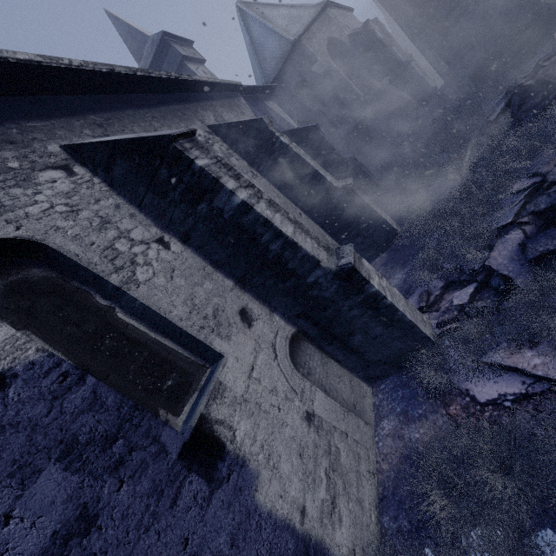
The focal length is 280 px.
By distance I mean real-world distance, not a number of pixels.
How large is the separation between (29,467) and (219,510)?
156cm

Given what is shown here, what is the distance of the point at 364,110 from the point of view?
15.0 m

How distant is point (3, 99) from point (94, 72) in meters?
1.45

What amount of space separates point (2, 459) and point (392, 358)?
477 centimetres

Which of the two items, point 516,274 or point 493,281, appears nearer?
point 516,274

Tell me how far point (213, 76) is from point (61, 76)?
70.7 feet

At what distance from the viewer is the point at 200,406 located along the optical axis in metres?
3.00

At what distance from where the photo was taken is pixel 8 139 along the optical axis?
11.2 feet

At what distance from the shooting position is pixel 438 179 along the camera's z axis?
811 centimetres

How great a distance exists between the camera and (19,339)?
7.77 feet

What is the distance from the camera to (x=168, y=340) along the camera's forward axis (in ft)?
11.7

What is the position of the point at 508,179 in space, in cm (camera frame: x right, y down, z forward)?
(439, -187, 529)

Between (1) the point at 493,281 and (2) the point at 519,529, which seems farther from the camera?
(1) the point at 493,281

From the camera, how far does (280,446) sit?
330 centimetres

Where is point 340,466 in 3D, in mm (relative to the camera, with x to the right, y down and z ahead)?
(835, 2505, 3686)

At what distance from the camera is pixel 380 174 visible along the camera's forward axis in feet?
42.7

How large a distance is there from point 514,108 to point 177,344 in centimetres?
903

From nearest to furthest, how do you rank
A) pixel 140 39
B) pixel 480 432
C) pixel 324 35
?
1. pixel 480 432
2. pixel 324 35
3. pixel 140 39

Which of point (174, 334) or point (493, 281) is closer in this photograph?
point (174, 334)

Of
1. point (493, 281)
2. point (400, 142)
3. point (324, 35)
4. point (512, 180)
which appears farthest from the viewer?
point (324, 35)

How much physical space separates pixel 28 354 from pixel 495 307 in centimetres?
558

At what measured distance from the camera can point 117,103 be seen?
5355mm

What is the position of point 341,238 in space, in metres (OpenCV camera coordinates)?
(1.91, -1.18, 8.32)
